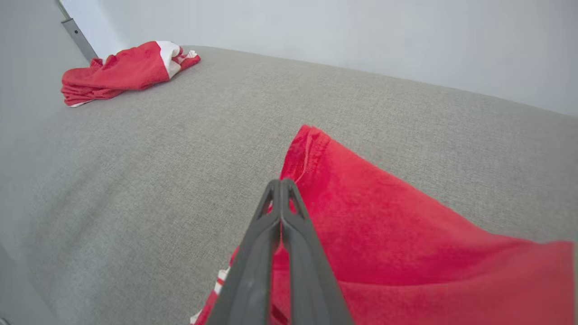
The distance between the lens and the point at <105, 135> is 304 millimetres.
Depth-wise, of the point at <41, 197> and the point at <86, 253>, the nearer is the point at <86, 253>.
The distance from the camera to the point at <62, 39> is 812 millimetres.
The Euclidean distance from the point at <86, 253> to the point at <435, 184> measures 342 millimetres.
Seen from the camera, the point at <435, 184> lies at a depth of 206 millimetres.
